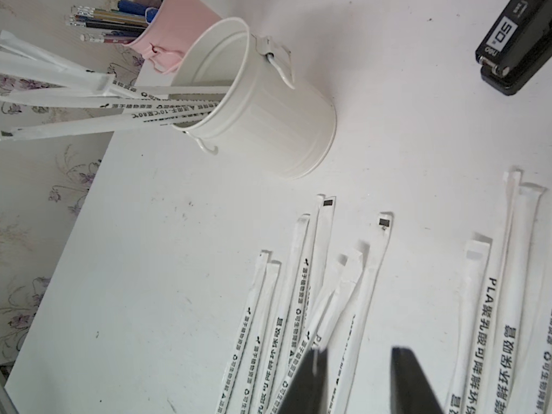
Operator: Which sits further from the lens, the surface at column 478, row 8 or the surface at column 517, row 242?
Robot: The surface at column 478, row 8
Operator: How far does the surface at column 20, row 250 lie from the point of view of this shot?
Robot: Approximately 71.7cm
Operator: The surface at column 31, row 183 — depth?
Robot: Approximately 70.7cm
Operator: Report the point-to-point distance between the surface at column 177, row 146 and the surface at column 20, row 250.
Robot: Approximately 36.5cm
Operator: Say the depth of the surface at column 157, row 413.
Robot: Approximately 40.6cm
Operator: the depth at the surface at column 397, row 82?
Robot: Approximately 30.2cm
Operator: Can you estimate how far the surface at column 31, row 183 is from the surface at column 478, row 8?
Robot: Approximately 72.8cm
